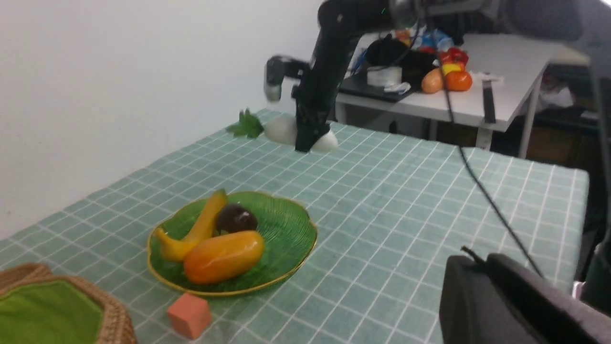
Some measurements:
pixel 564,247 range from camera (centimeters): 65.7
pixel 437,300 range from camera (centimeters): 57.3
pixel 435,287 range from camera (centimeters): 59.4
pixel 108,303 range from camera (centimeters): 41.3
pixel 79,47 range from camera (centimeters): 71.0
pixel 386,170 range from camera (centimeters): 89.5
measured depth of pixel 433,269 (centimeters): 62.5
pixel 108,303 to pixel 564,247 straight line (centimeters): 62.8
